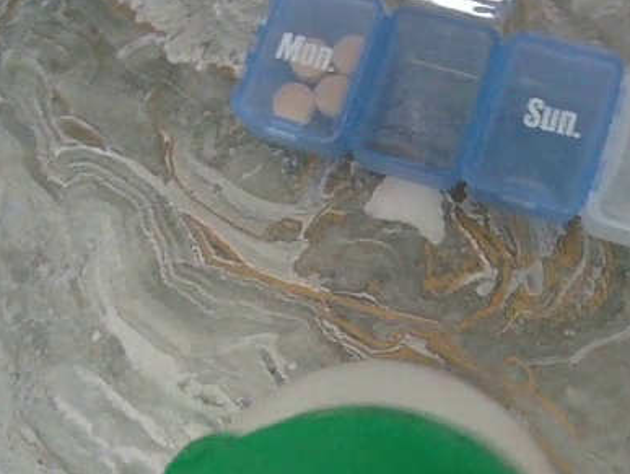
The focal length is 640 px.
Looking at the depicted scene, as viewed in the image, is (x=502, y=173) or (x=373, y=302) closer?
(x=502, y=173)

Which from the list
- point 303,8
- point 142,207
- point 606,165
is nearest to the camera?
point 606,165

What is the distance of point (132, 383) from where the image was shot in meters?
0.167

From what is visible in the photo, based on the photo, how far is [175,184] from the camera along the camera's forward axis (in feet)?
0.583

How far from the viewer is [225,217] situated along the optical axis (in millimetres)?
173

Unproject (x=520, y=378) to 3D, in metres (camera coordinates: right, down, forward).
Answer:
(0.050, 0.034, 0.149)

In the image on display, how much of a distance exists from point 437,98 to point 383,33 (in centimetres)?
2.0

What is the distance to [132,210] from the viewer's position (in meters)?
0.178

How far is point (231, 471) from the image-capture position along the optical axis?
66 millimetres

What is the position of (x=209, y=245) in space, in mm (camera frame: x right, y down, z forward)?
(-28, 2, 172)

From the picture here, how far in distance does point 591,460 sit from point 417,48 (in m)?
0.106

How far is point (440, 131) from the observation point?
147 mm

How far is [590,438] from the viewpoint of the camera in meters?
0.142

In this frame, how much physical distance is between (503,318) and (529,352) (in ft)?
0.034

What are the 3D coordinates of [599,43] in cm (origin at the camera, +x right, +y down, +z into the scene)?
(7.5, -5.1, 16.5)

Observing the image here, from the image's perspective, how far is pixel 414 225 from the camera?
16.3 cm

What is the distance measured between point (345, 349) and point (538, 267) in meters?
0.052

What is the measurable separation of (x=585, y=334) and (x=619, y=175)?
0.131 feet

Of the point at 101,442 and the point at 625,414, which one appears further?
the point at 101,442

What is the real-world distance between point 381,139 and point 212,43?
0.212 ft

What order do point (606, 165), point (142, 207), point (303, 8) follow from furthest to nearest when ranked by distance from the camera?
1. point (142, 207)
2. point (303, 8)
3. point (606, 165)

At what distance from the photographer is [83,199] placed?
7.15 inches

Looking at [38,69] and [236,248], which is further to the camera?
[38,69]
